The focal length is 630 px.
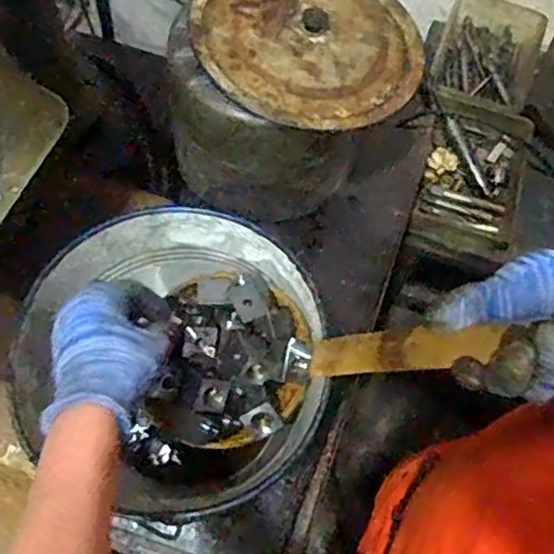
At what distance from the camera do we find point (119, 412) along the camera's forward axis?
367 mm

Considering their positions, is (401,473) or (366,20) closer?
(401,473)

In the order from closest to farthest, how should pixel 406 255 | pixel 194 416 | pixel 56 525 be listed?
pixel 56 525, pixel 194 416, pixel 406 255

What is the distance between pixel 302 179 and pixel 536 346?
50.9 centimetres

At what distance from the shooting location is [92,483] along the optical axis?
1.092ft

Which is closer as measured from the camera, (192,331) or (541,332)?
(541,332)

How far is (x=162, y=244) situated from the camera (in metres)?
0.565

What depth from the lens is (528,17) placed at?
1.186 m

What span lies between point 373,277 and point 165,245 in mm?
327

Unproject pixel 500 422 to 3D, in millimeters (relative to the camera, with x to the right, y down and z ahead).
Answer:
(138, 89, 380)

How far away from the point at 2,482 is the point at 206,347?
0.965 feet

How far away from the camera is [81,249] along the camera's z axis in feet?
1.746

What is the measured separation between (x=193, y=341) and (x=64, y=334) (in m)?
0.105

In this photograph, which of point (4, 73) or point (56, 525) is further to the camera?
point (4, 73)

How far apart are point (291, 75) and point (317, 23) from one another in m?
0.074

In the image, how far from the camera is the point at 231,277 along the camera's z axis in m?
0.517

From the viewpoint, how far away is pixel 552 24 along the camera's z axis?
1301mm

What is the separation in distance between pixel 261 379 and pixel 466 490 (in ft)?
0.577

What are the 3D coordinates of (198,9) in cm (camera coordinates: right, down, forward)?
(-8.4, -28.8, 67.5)

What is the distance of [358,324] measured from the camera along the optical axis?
2.566 ft

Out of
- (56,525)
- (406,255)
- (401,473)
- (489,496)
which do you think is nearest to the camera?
(56,525)

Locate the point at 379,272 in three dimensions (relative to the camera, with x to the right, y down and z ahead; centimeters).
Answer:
(13.2, -0.6, 80.4)

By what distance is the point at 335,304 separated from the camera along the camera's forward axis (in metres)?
0.786
